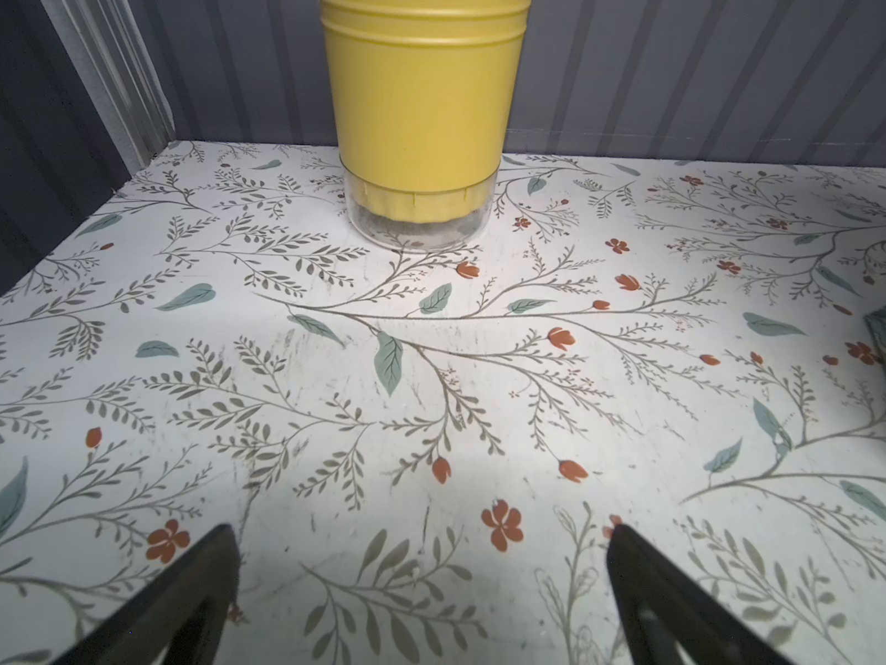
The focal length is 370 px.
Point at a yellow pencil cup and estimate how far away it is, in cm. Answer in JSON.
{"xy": [422, 59], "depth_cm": 16.9}
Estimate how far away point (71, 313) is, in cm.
21.6
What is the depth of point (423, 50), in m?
0.167
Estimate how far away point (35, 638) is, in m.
0.122
